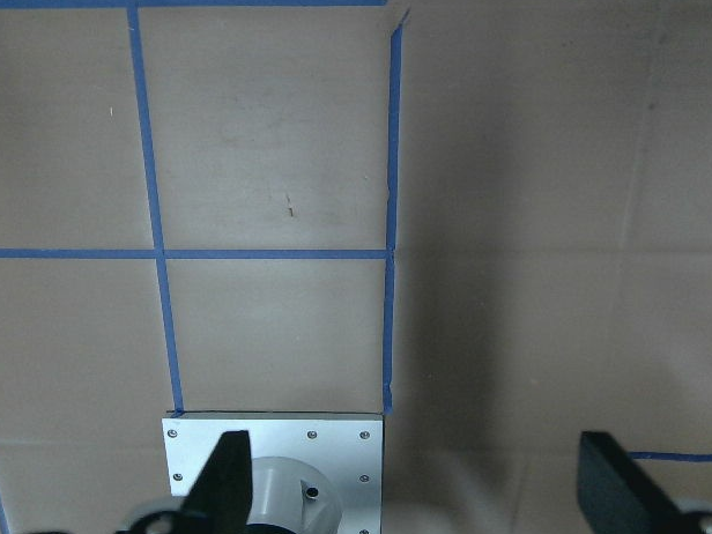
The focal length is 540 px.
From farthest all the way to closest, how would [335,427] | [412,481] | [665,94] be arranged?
[412,481], [335,427], [665,94]

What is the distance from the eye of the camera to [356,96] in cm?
51.0

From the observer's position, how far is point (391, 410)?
2.036 ft

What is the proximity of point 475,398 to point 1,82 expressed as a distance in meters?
0.579

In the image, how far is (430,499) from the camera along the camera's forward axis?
0.660 metres

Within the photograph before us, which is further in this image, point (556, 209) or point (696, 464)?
point (696, 464)

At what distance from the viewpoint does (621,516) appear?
12.1 centimetres

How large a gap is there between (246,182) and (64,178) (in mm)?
182

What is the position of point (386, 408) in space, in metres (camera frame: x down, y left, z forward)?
(0.163, -0.035, 0.619)

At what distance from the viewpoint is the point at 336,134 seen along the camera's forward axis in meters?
0.522

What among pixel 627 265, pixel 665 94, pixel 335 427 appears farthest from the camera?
pixel 335 427

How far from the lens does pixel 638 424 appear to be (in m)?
0.620

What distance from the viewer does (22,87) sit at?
51.3cm

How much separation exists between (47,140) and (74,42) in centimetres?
9.8

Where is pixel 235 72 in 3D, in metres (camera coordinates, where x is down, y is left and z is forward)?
(-0.181, 0.112, 0.505)

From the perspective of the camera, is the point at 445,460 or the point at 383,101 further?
the point at 445,460

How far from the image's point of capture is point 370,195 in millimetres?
541

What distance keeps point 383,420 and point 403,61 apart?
0.381 m

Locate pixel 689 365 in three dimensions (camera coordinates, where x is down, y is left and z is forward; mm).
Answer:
(110, -372, 595)

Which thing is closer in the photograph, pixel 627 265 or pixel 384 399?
pixel 627 265

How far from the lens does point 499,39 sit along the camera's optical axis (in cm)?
49.0

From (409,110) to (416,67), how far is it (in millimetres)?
39

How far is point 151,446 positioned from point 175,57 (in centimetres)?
43.8
